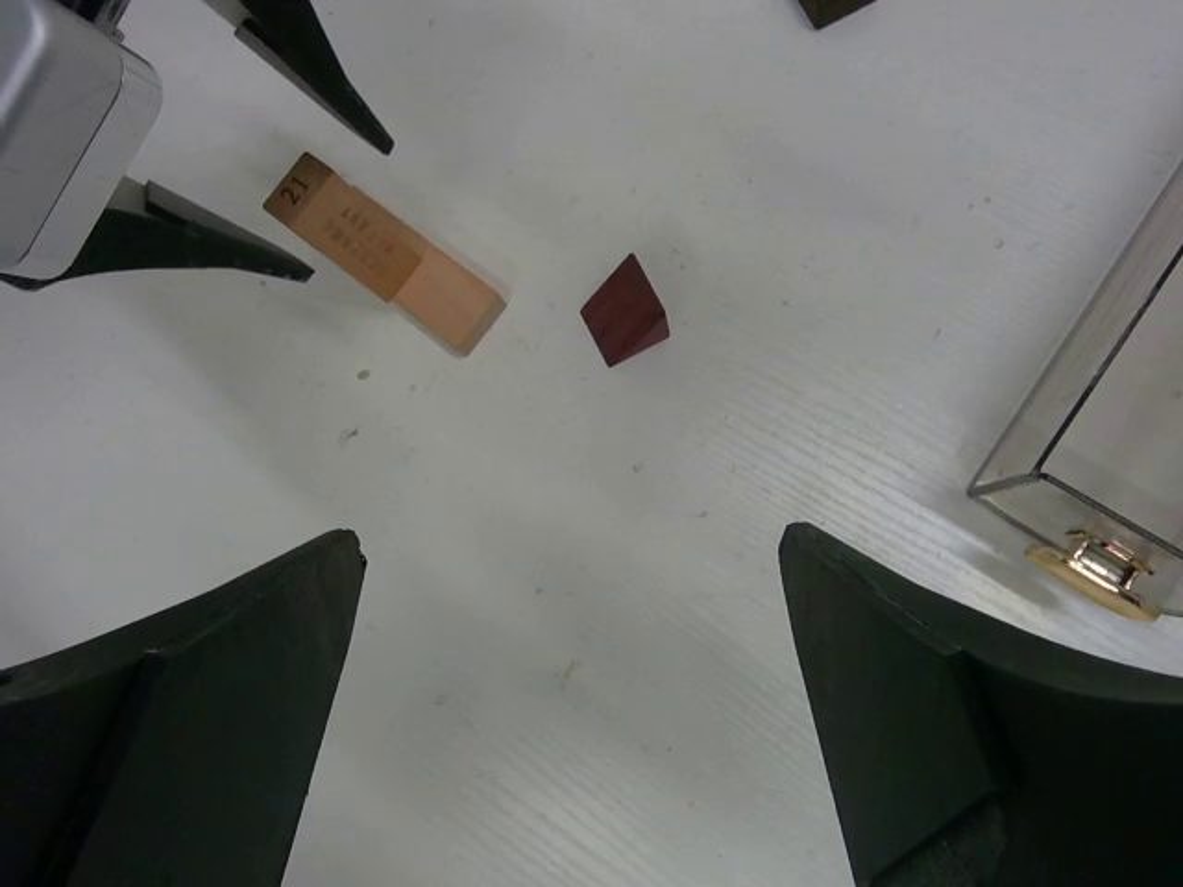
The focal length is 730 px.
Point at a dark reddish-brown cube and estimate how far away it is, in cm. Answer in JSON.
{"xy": [625, 322], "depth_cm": 29.3}
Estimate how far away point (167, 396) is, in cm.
33.9
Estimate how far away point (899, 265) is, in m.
0.293
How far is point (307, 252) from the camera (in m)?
0.338
